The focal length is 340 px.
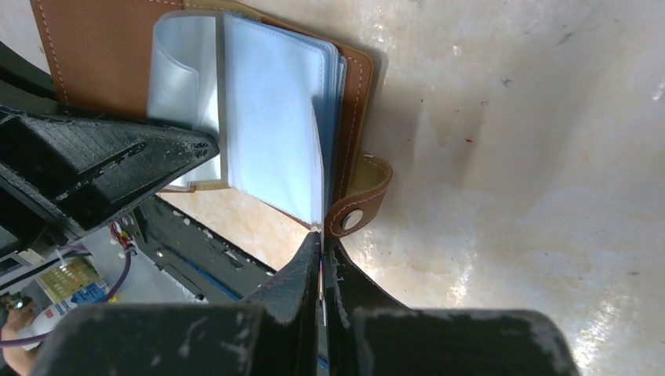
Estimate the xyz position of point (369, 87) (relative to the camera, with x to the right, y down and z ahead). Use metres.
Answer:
(0.014, -0.040, 0.130)

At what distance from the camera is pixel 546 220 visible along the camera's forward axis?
11.4cm

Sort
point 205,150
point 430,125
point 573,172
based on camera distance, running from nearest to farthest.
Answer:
point 573,172
point 430,125
point 205,150

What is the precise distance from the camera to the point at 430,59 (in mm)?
114

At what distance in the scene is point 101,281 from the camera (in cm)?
72.9

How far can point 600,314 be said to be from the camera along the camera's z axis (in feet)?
0.384

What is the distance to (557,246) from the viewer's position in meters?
0.115

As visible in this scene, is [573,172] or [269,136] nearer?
[573,172]

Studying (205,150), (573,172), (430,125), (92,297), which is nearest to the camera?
(573,172)

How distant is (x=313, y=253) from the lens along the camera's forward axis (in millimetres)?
112

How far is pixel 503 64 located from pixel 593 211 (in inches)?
2.11

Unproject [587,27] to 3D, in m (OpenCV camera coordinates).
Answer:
(0.065, -0.042, 0.086)

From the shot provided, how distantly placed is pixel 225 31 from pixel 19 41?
0.390 metres

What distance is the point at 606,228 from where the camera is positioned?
104 millimetres

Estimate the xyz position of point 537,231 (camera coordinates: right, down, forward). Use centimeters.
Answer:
(7.2, 1.4, 11.8)

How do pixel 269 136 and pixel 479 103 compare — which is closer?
pixel 479 103

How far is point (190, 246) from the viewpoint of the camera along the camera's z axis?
1.084 ft

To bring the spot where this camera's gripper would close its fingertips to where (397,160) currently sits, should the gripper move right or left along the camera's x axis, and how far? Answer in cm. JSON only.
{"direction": "right", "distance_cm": 3.1}

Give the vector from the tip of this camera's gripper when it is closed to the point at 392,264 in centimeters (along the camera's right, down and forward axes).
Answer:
(3.4, 1.7, 2.1)

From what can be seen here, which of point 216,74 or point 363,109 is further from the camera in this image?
point 216,74

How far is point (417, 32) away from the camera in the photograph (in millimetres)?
112

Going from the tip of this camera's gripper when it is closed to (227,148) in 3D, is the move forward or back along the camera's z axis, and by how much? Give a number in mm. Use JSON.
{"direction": "forward", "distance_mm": 37}

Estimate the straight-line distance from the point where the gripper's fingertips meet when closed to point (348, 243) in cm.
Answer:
3.7

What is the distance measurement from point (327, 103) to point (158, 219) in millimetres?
293

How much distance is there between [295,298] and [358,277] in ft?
0.070

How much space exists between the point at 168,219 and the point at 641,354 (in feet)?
1.150

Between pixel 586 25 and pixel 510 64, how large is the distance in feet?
0.064
